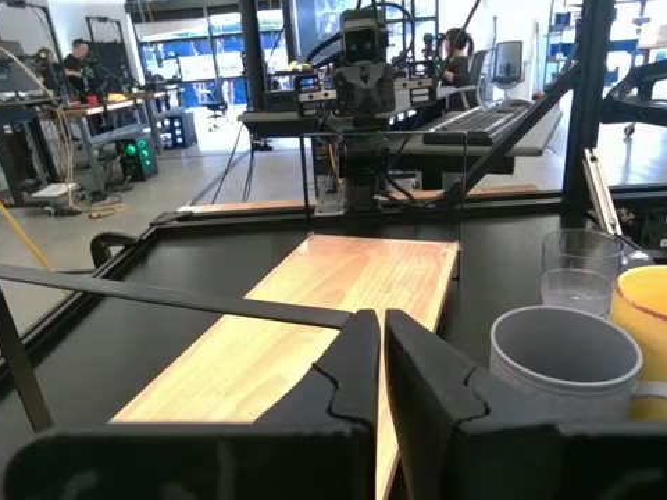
What's the depth of point (523,342) in this frame? A rough figure will do. Use a full sentence. -> From the lens, point (523,342) is about 0.3 m away.
Point (7,243) or point (495,64): which one is farther away from the camera? Use a full sentence. -> When point (7,243) and point (495,64) are compared by camera distance, the farther is point (495,64).
What is the Euclidean distance between point (457,295) and point (3,146)? A rough figure will do. Use a full sentence. -> The distance from point (457,295) to point (3,146) is 4.3 m.
Give an estimate of the distance between point (412,99) and point (7,243). A rough figure will do. Use a full sentence. -> A string stretched from point (412,99) to point (7,243) would measure 3.6 m.
How far off is point (138,188) from whoever took this picture? A rough figure will do. Use a full sentence. -> Along the camera's viewing axis, point (138,188) is 4.3 m out.
